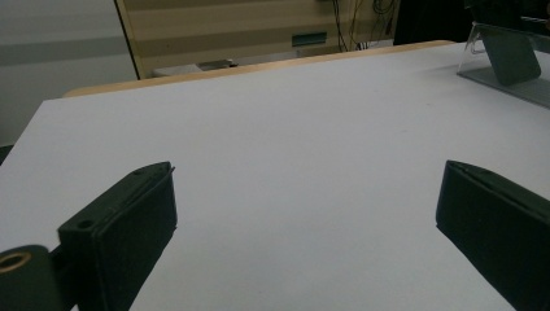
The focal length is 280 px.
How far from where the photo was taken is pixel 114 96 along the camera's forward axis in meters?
0.373

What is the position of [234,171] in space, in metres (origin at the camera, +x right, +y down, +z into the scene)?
(-0.036, 0.014, 0.242)

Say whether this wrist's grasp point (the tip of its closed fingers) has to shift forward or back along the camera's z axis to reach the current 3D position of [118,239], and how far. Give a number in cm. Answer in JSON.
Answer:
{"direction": "back", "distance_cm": 5.0}

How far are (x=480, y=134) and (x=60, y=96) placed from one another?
1.517m

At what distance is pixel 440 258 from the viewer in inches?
6.68

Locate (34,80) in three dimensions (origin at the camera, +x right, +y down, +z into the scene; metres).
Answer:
(-1.007, -0.312, 1.165)

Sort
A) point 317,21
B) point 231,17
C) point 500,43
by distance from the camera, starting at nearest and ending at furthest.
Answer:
point 500,43 → point 231,17 → point 317,21

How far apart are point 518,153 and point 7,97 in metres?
1.632

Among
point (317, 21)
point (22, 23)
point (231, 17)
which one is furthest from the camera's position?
point (317, 21)

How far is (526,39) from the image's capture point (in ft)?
1.089

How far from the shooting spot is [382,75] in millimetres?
426

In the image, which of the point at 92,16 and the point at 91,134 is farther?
the point at 92,16

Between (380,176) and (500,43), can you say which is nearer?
(380,176)

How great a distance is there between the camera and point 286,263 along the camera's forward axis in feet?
0.556

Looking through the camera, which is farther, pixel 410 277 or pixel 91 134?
pixel 91 134

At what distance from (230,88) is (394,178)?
0.824 feet

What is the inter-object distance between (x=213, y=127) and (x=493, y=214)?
26.7 cm

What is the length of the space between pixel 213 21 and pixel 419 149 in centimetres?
131.8

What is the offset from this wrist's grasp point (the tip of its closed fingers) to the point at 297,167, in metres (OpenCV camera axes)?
(0.010, 0.003, 0.131)

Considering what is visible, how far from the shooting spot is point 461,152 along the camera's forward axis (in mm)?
260

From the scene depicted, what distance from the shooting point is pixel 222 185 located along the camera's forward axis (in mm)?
227

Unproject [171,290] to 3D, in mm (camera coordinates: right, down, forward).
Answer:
(-58, 75, 156)

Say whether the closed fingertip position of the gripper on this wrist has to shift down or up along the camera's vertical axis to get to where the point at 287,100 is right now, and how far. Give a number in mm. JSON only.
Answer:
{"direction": "up", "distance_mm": 77}

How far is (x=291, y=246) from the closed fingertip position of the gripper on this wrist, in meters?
0.083

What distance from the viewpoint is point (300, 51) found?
5.275 ft

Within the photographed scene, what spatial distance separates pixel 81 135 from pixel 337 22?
1.559m

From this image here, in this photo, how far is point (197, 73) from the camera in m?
0.494
